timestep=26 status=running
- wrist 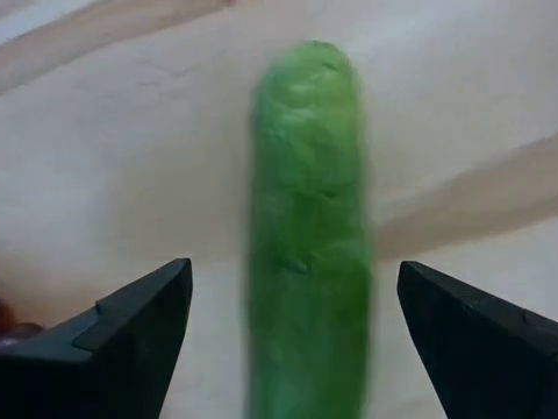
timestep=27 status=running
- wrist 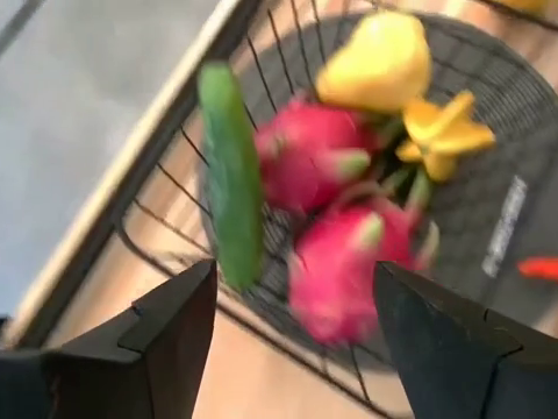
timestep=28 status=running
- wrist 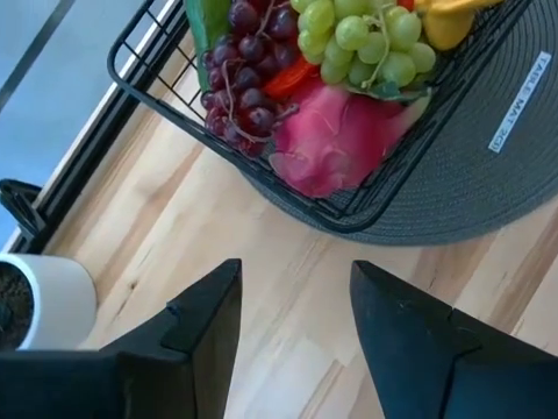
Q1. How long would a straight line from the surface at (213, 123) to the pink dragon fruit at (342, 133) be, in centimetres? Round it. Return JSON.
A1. {"answer_cm": 9}

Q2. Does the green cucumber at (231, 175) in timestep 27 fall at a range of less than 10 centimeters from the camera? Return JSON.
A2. {"answer": false}

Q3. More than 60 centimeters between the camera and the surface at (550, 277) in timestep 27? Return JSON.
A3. {"answer": false}

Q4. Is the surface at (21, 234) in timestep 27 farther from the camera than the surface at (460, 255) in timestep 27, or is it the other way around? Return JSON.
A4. {"answer": "surface at (21, 234) in timestep 27"}

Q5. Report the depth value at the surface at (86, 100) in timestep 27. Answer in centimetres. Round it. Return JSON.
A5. {"answer_cm": 152}

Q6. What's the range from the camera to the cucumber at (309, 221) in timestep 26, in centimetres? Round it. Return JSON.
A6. {"answer_cm": 11}

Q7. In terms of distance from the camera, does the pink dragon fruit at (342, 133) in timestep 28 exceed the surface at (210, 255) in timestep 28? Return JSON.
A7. {"answer": false}

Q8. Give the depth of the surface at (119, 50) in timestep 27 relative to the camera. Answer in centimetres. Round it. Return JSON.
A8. {"answer_cm": 157}

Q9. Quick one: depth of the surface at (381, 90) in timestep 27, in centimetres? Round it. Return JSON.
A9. {"answer_cm": 31}

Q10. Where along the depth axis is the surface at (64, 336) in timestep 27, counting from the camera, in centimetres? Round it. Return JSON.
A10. {"answer_cm": 35}

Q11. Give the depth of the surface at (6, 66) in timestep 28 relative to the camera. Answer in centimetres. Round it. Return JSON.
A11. {"answer_cm": 171}

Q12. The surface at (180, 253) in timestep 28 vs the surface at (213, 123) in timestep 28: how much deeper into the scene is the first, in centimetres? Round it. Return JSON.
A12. {"answer_cm": 9}

